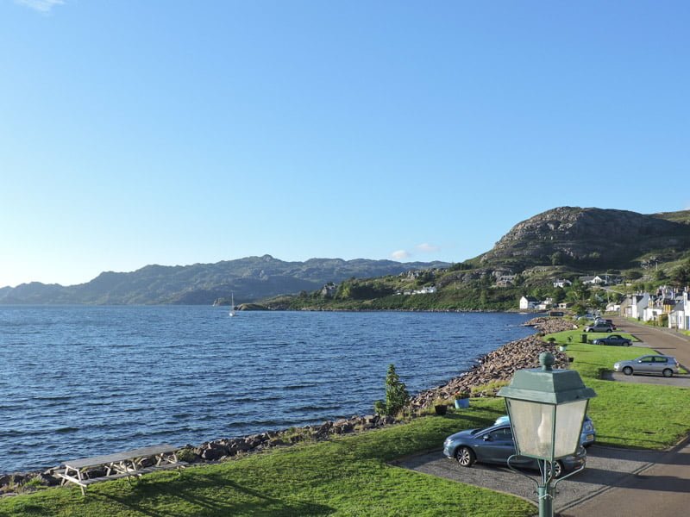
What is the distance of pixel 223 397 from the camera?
4622 cm

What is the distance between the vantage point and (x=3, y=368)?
225 feet

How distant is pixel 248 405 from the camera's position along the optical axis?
4291cm

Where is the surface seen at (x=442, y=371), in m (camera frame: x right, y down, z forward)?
(10.42, 12.18, 62.72)

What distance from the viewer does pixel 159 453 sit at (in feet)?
68.1

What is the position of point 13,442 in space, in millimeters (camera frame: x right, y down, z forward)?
(-19266, 10698, 33938)

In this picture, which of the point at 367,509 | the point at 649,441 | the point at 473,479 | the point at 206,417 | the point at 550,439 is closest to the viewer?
the point at 550,439

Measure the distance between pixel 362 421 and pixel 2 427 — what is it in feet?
80.2

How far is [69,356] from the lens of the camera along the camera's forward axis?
79625 mm

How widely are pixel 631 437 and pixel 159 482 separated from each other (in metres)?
19.0

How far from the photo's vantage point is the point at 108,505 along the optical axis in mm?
16938

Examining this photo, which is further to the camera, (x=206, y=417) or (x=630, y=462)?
(x=206, y=417)

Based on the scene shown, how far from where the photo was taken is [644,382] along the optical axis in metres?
40.2

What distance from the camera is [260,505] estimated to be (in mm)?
17047

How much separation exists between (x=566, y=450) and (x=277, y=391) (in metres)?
42.9

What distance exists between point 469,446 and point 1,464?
936 inches

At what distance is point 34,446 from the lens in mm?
32938

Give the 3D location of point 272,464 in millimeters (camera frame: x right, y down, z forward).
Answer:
(-2626, 7411, 21047)

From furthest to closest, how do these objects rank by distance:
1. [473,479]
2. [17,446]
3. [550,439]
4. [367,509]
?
[17,446] > [473,479] > [367,509] > [550,439]

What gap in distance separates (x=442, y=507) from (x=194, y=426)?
23347 millimetres

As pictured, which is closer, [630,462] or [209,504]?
[209,504]

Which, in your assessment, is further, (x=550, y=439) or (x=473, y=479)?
(x=473, y=479)

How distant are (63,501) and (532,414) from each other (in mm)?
15257
